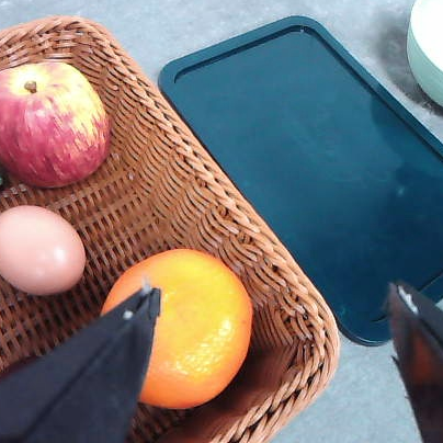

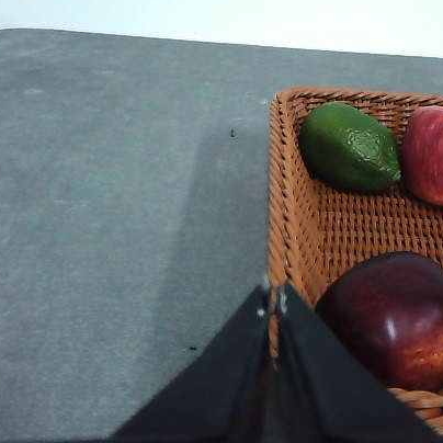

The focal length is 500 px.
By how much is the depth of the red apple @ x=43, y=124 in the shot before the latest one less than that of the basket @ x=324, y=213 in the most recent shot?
7 cm
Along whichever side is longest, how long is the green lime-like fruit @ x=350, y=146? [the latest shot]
roughly 8 cm
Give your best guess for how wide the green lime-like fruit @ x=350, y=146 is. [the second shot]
roughly 6 cm
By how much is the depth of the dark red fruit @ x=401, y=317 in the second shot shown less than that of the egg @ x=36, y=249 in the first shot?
7 cm
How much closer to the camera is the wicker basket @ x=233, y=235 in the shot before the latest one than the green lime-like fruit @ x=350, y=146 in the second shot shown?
7 cm
